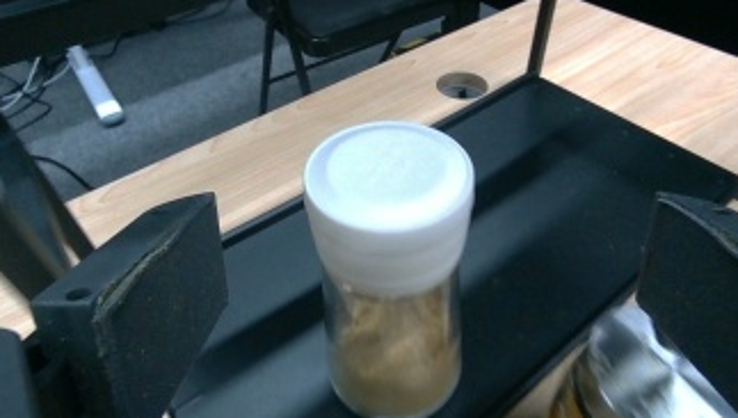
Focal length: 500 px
Need to know the nearer one: the point at (97,101) or the white-capped jar located at (389,284).
The white-capped jar located at (389,284) is in front.
Figure out whether the point at (469,323) or the point at (174,49) is nearer the camera.
The point at (469,323) sits closer.
distance from camera to the point at (295,35)?
That's 1.15 m.
